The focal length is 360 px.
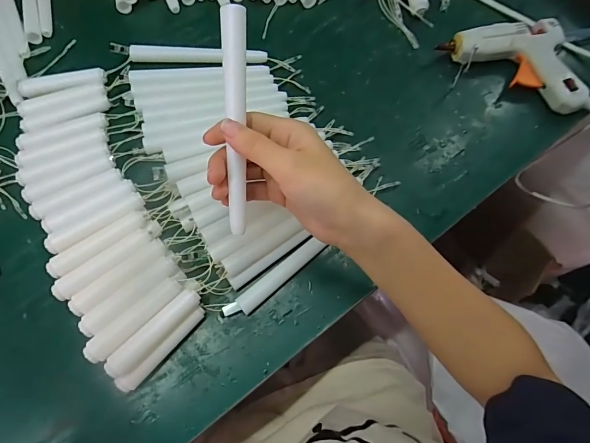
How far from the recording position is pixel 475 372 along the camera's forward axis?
10.97 inches

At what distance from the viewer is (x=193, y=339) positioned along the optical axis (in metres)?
0.310

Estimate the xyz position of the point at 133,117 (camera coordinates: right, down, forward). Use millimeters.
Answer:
(-172, -111, 381)

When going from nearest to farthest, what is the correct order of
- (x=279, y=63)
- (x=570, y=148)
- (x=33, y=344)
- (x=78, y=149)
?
(x=33, y=344), (x=78, y=149), (x=279, y=63), (x=570, y=148)

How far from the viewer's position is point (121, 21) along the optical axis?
43.0 cm

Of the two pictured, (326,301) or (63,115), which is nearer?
(326,301)

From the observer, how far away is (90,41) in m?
0.422

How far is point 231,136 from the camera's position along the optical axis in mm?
238

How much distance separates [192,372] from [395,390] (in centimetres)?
29.4

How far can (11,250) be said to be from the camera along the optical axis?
1.100 feet

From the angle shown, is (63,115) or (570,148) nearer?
(63,115)

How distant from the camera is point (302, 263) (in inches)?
13.12

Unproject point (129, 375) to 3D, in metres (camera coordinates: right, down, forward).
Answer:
(-0.135, 0.126, 0.284)

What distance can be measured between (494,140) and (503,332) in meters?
0.201

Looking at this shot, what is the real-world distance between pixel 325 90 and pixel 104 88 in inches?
9.40

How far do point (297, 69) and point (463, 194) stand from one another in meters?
0.217

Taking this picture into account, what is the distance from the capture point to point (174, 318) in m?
0.293

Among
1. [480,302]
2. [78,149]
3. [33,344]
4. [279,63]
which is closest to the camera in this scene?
[480,302]

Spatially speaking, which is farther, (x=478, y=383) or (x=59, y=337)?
(x=59, y=337)

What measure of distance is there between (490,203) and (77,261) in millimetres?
963

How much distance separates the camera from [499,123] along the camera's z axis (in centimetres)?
39.1

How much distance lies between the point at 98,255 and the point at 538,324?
70.2cm

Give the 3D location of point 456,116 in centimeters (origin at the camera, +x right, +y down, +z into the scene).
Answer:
(16.7, -10.9, 39.6)
